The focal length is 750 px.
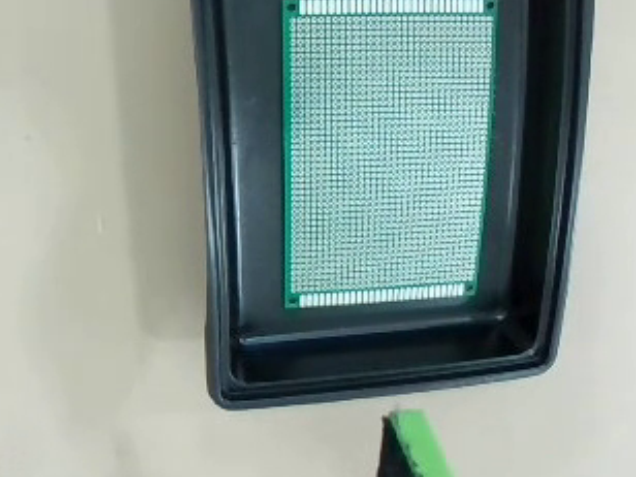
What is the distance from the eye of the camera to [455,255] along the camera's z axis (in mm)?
300

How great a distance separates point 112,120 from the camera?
0.26 metres

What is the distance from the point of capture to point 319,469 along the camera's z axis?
335mm

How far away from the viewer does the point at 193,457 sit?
1.051ft

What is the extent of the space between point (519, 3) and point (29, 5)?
7.00 inches

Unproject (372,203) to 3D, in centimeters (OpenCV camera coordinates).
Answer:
(2.1, -1.3, 28.4)

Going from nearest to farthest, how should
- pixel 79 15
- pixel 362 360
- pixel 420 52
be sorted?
pixel 79 15
pixel 420 52
pixel 362 360

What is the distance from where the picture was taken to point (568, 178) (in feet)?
0.87

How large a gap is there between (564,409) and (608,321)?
5.0 cm

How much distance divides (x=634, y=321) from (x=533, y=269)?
0.281 feet

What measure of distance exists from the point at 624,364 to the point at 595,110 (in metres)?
0.13

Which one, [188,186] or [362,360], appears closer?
[188,186]

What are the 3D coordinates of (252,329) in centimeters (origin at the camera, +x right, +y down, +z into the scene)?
(-2.5, 3.6, 29.5)

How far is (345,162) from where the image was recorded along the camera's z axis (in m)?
0.28

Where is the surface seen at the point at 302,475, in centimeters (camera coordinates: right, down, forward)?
(-0.5, 11.0, 33.5)

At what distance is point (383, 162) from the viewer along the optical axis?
278mm

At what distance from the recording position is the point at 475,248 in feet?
0.98

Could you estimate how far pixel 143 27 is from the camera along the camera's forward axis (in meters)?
0.24

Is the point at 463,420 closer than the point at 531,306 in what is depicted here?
No

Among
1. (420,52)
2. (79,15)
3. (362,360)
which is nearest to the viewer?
(79,15)

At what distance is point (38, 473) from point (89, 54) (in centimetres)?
19.2

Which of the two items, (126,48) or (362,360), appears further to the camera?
(362,360)

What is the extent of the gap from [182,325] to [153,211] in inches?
1.98
